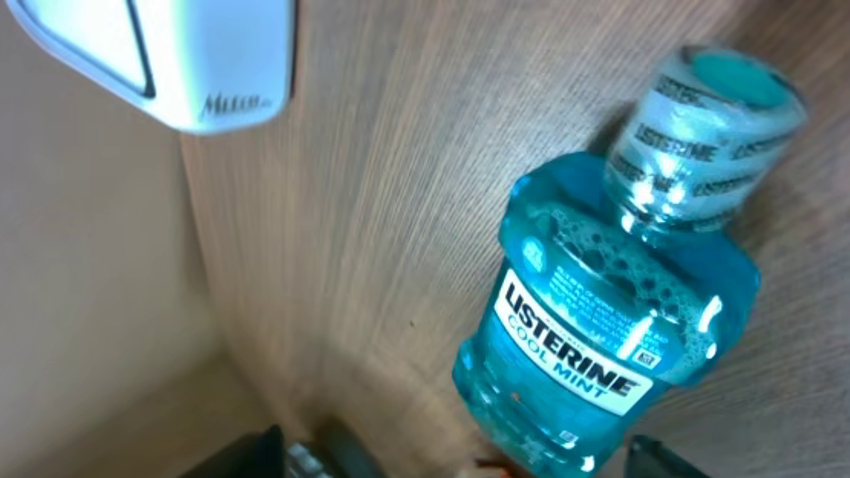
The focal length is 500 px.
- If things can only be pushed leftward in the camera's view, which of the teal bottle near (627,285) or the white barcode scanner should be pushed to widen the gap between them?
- The white barcode scanner
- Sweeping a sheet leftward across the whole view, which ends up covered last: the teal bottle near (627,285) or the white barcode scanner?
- The white barcode scanner
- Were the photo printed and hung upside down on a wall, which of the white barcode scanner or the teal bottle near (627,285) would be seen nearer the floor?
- The white barcode scanner
